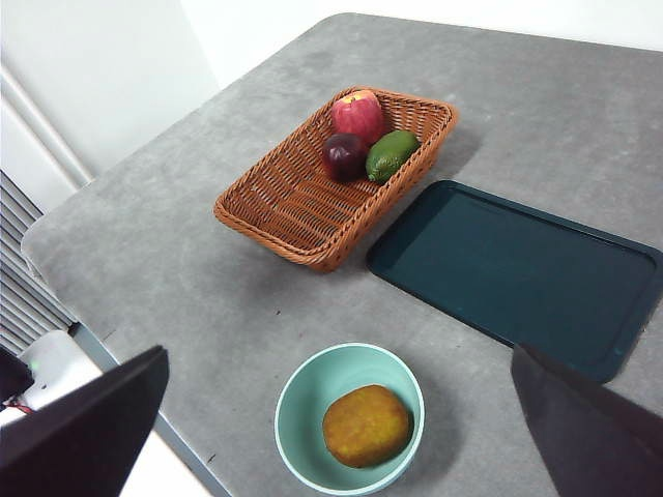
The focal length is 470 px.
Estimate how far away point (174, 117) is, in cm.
155.4
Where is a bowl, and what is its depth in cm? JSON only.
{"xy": [342, 368], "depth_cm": 42.5}
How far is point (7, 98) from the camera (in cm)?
122.0
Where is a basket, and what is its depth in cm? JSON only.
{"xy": [309, 217], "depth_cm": 59.2}
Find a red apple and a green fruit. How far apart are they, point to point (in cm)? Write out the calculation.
Red apple: pixel (357, 111), depth: about 60.7 cm
Green fruit: pixel (397, 145), depth: about 56.3 cm
Offset across the image: about 7.1 cm
Depth offset = 60.7 - 56.3 = 4.4 cm
Distance = sqrt(offset across the image^2 + depth offset^2) = sqrt(7.1^2 + 4.4^2) = 8.4 cm
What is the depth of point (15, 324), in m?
1.452
